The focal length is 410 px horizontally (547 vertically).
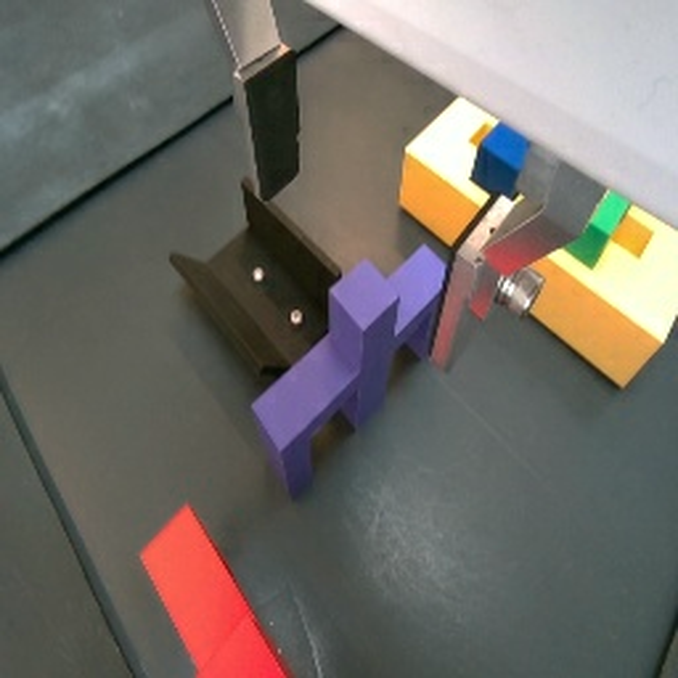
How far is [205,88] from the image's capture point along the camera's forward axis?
0.476m

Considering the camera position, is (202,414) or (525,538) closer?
(525,538)

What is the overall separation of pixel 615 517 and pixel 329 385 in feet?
0.709

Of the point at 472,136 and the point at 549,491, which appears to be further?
the point at 472,136

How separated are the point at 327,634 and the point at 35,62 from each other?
46.2cm

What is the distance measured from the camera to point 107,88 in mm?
427

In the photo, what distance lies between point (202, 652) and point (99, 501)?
14.5 cm

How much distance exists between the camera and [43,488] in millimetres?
287

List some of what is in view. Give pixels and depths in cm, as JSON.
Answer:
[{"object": "black open box", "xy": [255, 290], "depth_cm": 36.6}]

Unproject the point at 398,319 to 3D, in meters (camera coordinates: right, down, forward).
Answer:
(0.045, -0.010, 0.278)

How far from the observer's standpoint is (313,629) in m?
0.260

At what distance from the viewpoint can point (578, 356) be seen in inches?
13.57

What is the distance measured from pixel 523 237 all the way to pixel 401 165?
0.366 meters

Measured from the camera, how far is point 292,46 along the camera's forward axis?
0.528 meters

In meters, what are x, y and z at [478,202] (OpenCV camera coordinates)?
(0.123, -0.086, 0.346)

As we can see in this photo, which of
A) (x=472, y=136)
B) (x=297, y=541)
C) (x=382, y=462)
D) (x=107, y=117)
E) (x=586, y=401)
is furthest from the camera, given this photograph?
(x=107, y=117)

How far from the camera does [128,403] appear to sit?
12.84 inches

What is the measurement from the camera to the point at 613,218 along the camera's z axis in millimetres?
300
